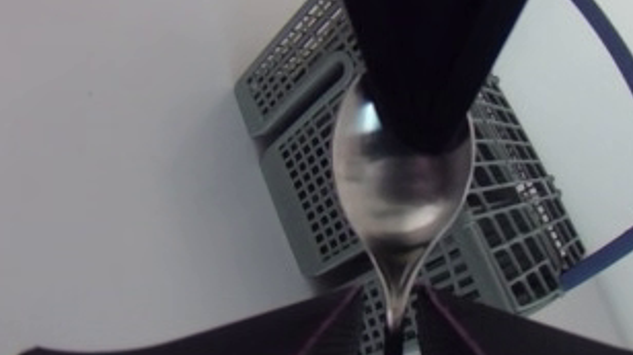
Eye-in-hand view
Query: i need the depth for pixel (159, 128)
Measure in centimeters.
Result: 27.0 cm.
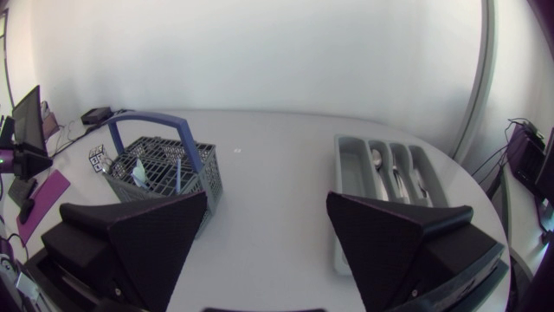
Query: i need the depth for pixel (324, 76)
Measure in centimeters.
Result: 66.7 cm.
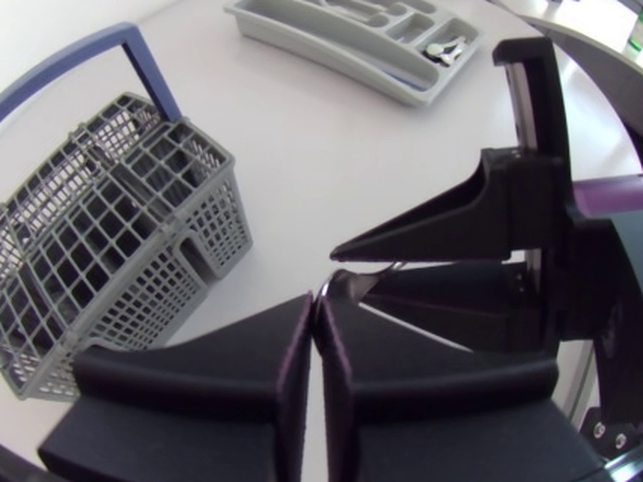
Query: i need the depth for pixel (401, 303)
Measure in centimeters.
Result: 13.4 cm.
